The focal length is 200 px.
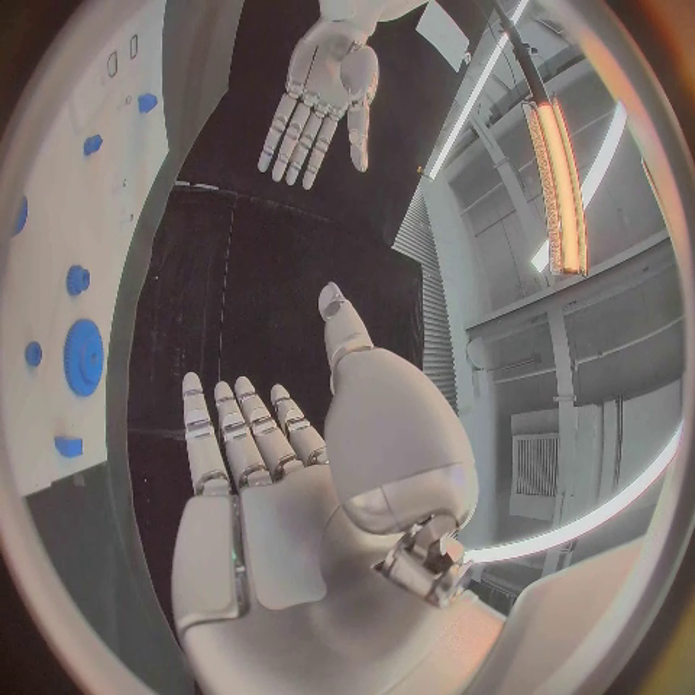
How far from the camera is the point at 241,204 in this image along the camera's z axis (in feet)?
2.406

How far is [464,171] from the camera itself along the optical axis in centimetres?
220.4

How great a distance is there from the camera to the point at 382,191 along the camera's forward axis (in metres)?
0.939

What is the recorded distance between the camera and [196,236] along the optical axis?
644mm

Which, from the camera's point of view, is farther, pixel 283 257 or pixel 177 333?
pixel 283 257

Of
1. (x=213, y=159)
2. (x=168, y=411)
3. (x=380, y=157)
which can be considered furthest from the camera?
(x=380, y=157)

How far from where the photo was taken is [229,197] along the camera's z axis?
744mm

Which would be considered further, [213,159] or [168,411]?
[213,159]

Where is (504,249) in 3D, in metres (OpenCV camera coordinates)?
(2.280, -1.079, 2.026)

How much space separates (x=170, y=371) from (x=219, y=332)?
230 millimetres

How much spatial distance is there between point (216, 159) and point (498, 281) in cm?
310.5

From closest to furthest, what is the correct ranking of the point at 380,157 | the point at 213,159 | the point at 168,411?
the point at 168,411 < the point at 213,159 < the point at 380,157

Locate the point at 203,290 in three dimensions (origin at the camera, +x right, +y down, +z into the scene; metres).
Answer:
(-0.552, -0.181, 0.660)

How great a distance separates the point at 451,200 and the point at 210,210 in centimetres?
289.7

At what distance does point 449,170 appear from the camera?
2371 mm

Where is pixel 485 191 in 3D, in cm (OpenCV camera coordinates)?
(204.4, -174.8, 197.3)

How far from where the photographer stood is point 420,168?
0.892m

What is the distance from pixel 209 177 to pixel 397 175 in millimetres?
973

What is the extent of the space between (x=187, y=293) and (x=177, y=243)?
7.11 inches

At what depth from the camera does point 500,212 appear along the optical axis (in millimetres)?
1948

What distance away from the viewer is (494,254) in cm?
217.4

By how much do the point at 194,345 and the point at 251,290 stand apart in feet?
0.946

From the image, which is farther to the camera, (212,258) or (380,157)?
(380,157)
